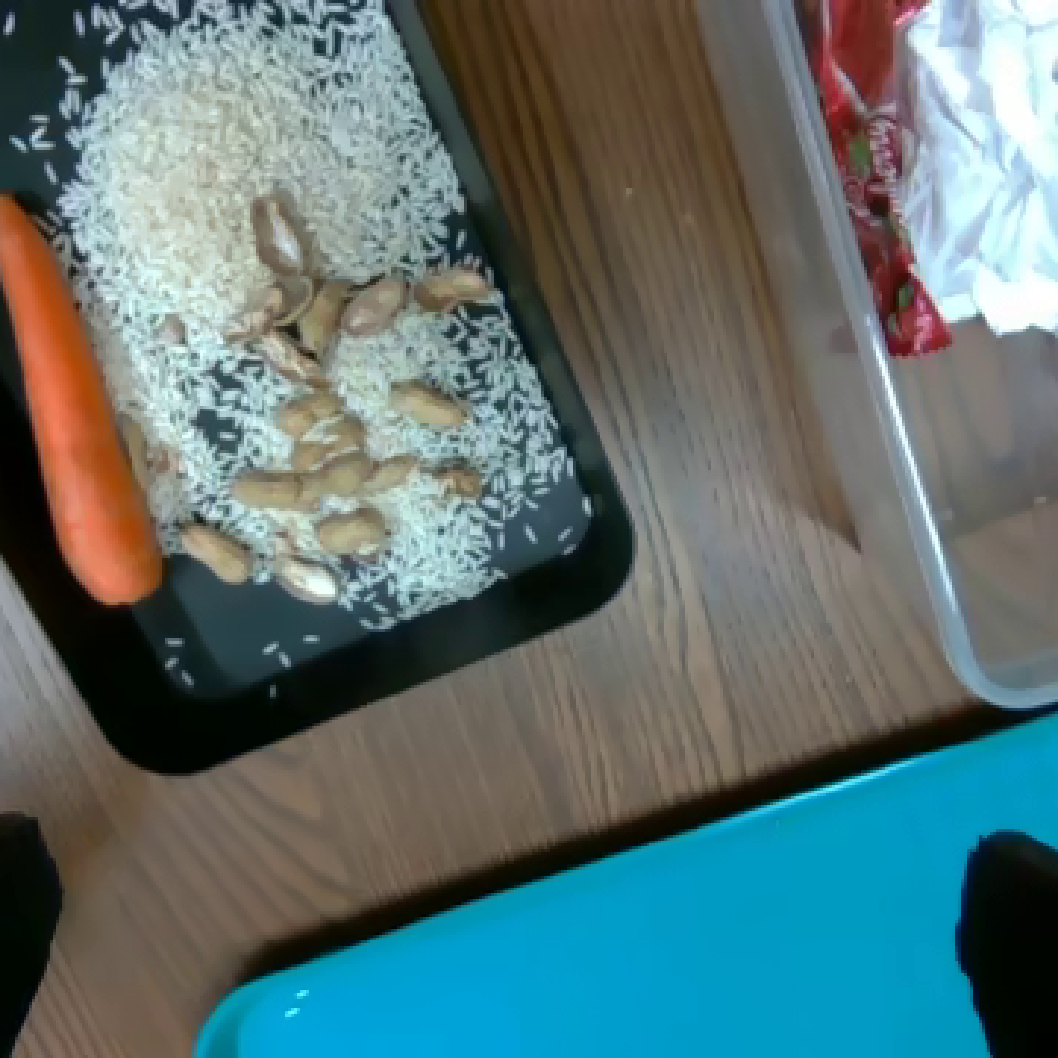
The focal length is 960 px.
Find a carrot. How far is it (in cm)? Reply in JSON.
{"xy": [101, 512], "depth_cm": 30.8}
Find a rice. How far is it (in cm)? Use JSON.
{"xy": [257, 101], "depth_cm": 29.6}
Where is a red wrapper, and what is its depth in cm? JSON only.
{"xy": [856, 48], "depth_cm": 27.1}
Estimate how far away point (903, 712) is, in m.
0.36
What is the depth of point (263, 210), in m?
0.30
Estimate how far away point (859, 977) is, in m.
0.39
